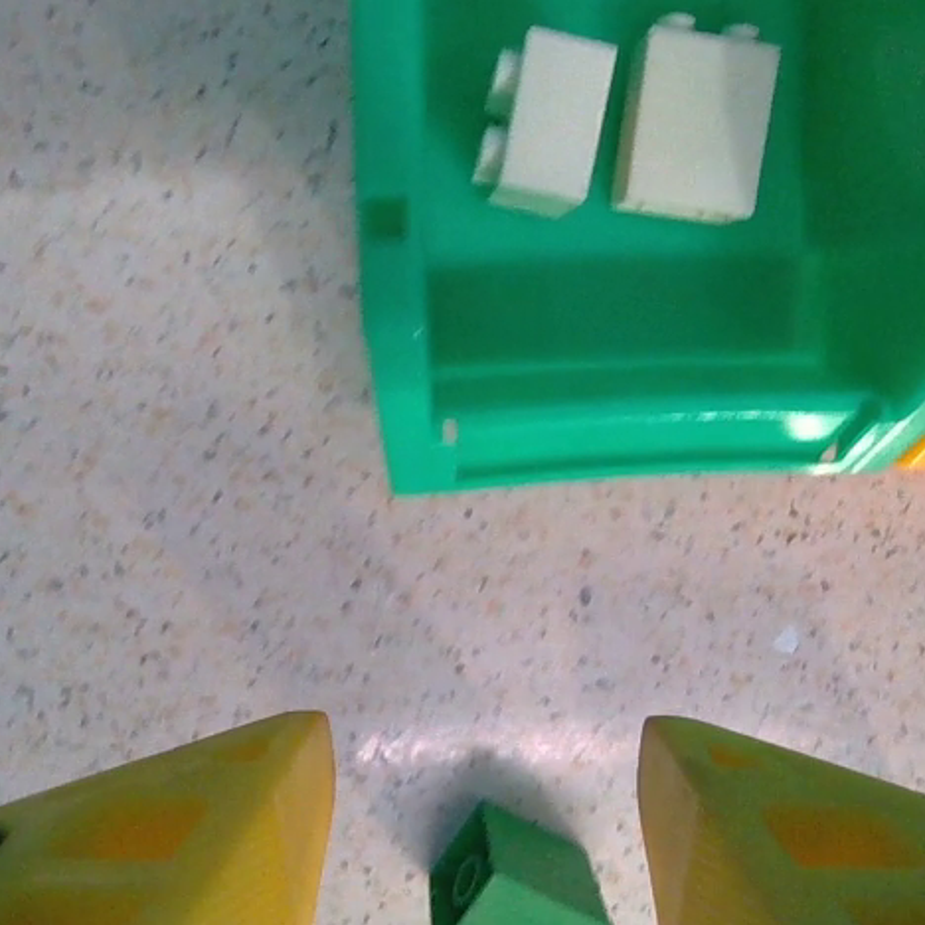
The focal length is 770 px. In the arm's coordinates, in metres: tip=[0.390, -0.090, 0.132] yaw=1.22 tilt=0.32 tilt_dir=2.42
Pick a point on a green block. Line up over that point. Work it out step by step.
Green block: pixel (510, 884)
Going straight down, the gripper lands at: (434, 524)
Error right in the picture ~ 0.018 m
Error up in the picture ~ -0.090 m
Picture right, in the arm's axes = (cos(yaw), sin(yaw)) = (cos(1.22), sin(1.22)) = (0.344, 0.939)
Picture up, in the arm's axes = (-sin(yaw), cos(yaw)) = (-0.939, 0.344)
Move = error right * picture right + error up * picture up = 0.018 * (0.344, 0.939) + (-0.090) * (-0.939, 0.344) = (0.091, -0.014) m
New position = tip + move = (0.390, -0.090) + (0.091, -0.014) = (0.481, -0.104) m
Distance to move = sqrt(0.091**2 + (-0.014)**2) = 0.092 m
Already lined up (within 0.02 m)? 0.092 >= 0.02, so no
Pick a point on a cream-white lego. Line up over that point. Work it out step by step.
Cream-white lego: pixel (700, 89)
Going straight down, the gripper lands at: (434, 524)
Error right in the picture ~ 0.062 m
Error up in the picture ~ 0.107 m
Picture right, in the arm's axes = (cos(yaw), sin(yaw)) = (cos(1.22), sin(1.22)) = (0.344, 0.939)
Picture up, in the arm's axes = (-sin(yaw), cos(yaw)) = (-0.939, 0.344)
Move = error right * picture right + error up * picture up = 0.062 * (0.344, 0.939) + 0.107 * (-0.939, 0.344) = (-0.079, 0.095) m
New position = tip + move = (0.390, -0.090) + (-0.079, 0.095) = (0.311, 0.005) m
Distance to move = sqrt((-0.079)**2 + 0.095**2) = 0.124 m
Already lined up (within 0.02 m)? 0.124 >= 0.02, so no
